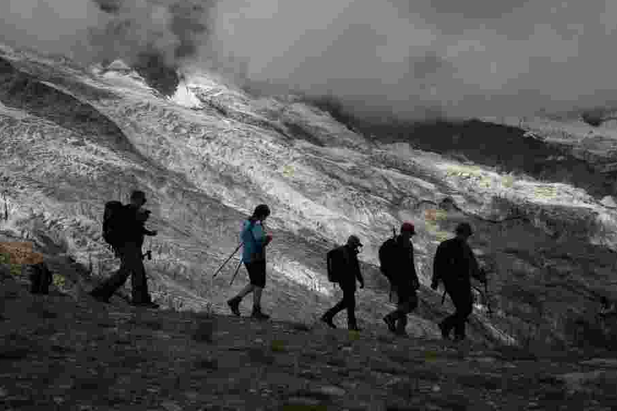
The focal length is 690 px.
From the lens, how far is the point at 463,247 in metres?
13.3

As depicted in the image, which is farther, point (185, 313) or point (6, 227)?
point (6, 227)

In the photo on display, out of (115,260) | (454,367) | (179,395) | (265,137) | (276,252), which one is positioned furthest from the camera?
(265,137)

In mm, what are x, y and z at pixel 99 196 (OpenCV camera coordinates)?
(-12991, -552, 42453)

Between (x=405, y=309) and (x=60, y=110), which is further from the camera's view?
(x=60, y=110)

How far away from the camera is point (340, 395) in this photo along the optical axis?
776cm

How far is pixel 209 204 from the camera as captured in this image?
48.9m

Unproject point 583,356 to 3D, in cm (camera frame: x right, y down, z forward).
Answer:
(460, 253, 1160)

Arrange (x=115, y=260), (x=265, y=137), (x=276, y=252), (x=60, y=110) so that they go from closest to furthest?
(x=115, y=260)
(x=276, y=252)
(x=60, y=110)
(x=265, y=137)

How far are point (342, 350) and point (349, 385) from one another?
7.91 feet

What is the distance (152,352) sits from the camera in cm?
925

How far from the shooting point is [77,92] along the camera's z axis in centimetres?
7325

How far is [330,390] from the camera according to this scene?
26.0ft

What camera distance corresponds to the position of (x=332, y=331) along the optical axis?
13.6 m

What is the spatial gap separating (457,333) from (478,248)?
65.3 metres

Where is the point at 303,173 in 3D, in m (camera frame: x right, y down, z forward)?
(-0.51, -3.19, 68.18)

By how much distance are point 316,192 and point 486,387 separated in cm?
5740

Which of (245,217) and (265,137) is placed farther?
(265,137)

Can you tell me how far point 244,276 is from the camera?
132 feet

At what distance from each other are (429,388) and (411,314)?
3221cm

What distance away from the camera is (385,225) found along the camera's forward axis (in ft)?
214

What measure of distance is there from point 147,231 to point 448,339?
672 centimetres

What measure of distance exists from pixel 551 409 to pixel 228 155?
60.4 m
